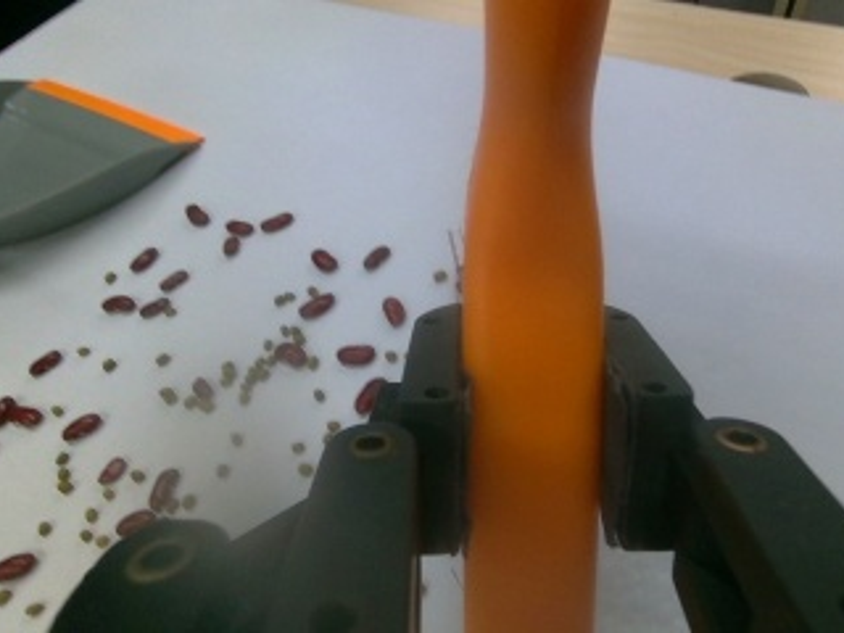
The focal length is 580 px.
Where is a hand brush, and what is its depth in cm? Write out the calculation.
Location: (534, 199)
Edges: (462, 315), (602, 317)
Apparent size = sqrt((602 - 462)**2 + (317 - 315)**2) = 140 px
Physical size ~ 2.1 cm
Depth = focal length * physical size / apparent size = 580 * 2.1 / 140 = 8.7 cm
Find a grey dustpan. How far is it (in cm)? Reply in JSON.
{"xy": [14, 159], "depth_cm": 36.7}
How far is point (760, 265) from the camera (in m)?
0.24
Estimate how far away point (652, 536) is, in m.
0.08
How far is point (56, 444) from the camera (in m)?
0.24
